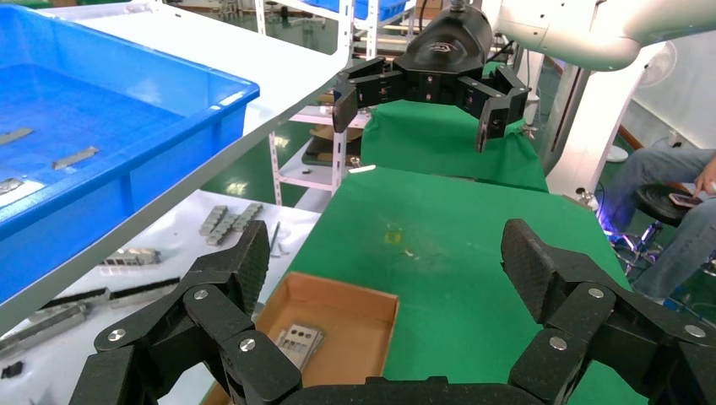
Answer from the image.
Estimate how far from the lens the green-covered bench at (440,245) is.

28.9 inches

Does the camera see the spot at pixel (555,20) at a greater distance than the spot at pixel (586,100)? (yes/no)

No

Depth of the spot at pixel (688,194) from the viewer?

69.8 inches

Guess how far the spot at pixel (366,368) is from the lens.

20.0 inches

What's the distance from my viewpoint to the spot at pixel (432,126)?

54.8 inches

